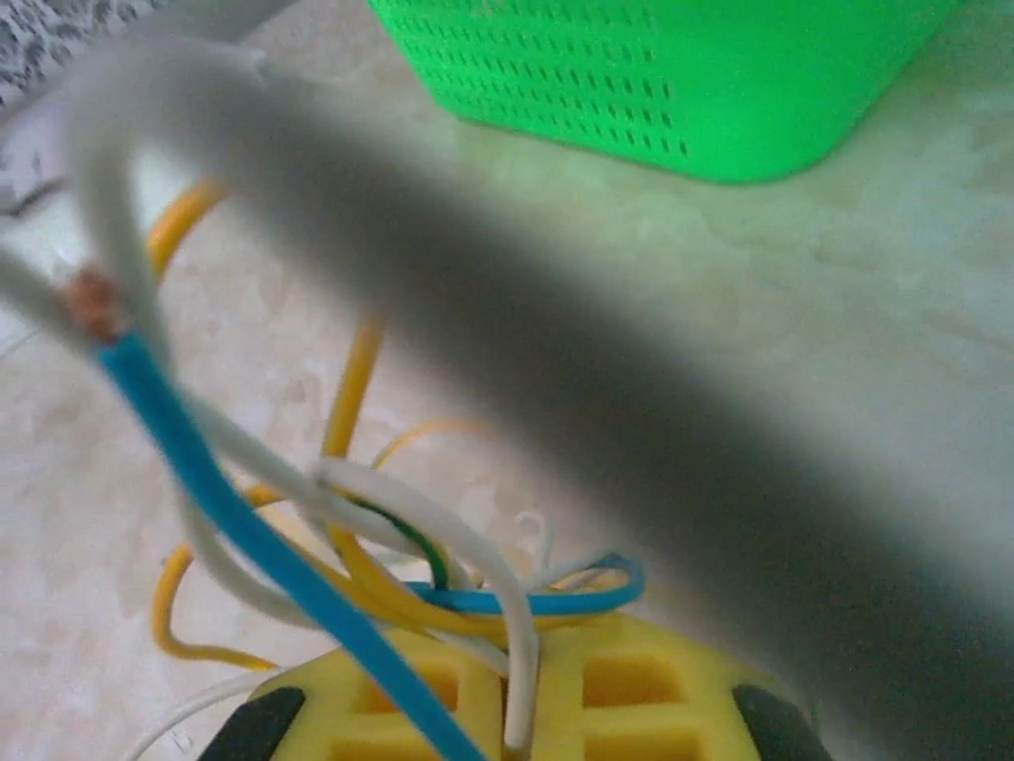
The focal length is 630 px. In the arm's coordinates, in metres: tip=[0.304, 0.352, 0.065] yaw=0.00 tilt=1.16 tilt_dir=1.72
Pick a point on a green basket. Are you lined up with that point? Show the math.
Green basket: pixel (734, 91)
Going straight down, the gripper lands at: (511, 622)
Error right in the image: about 0.065 m
Error up in the image: about 0.142 m
Image right, in the arm's axes = (cos(yaw), sin(yaw)) = (cos(0.00), sin(0.00)) = (1.000, 0.000)
Image up, in the arm's axes = (-sin(yaw), cos(yaw)) = (0.000, 1.000)
Move = error right * image right + error up * image up = 0.065 * (1.000, 0.000) + 0.142 * (0.000, 1.000) = (0.065, 0.142) m
Target = tip + move = (0.304, 0.352) + (0.065, 0.142) = (0.369, 0.494) m
Distance to move = sqrt(0.065^2 + 0.142^2) = 0.156 m
Lined up (within 0.02 m)? 0.156 >= 0.02, so no
